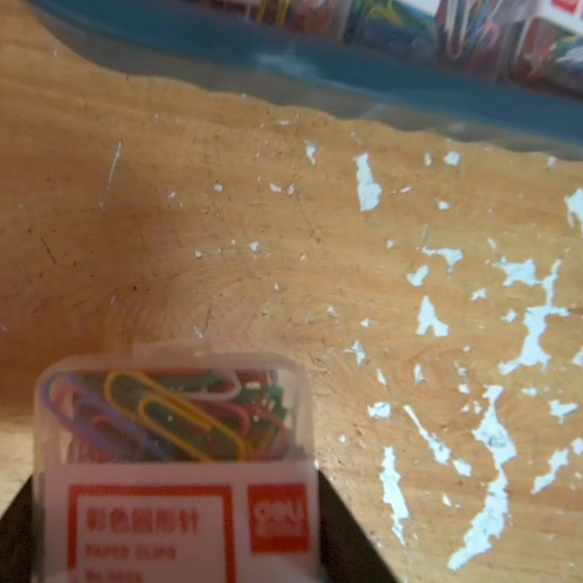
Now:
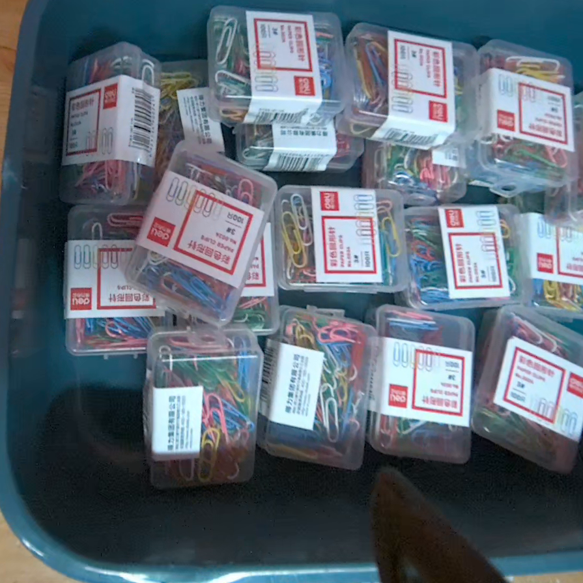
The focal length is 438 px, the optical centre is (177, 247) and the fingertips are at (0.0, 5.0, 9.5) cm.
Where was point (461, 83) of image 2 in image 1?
out of view
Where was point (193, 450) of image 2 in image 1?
out of view
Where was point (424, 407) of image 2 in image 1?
out of view
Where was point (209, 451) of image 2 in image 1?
[276, 1]
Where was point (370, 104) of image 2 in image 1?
out of view
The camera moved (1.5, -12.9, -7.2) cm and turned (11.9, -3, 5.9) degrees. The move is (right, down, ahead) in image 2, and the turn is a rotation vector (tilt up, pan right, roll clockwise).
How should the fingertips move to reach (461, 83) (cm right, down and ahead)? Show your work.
Match in image 1: out of view, so can't triangulate
Depth ≈ 23.5 cm
Right of the camera ≈ 15.2 cm
Down from the camera ≈ -8.2 cm
From the fingertips = (right, down, depth) - fingertips = (15.2, -8.2, 23.5) - (0.0, 5.0, 9.5) = (15.2, -13.2, 14.0) cm
Between the fingers? no
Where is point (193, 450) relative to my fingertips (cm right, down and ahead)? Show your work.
Match in image 1: out of view, so can't triangulate
Depth ≈ 20.1 cm
Right of the camera ≈ 0.7 cm
Down from the camera ≈ 8.7 cm
From the fingertips = (right, down, depth) - fingertips = (0.7, 8.7, 20.1) - (0.0, 5.0, 9.5) = (0.7, 3.7, 10.6) cm
Between the fingers? no
